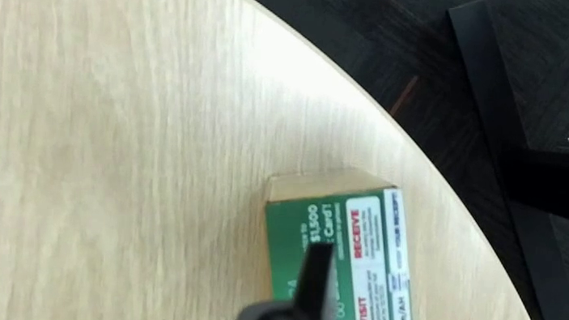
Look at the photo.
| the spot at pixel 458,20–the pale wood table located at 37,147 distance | 83.0 cm |
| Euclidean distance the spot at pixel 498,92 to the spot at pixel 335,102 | 75.6 cm |
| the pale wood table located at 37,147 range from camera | 32.9 cm |
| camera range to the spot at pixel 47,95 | 32.7 cm |
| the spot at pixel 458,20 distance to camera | 100.3 cm |
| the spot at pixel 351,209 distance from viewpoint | 22.0 cm |
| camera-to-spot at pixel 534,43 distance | 106.1 cm |
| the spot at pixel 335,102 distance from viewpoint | 32.6 cm |
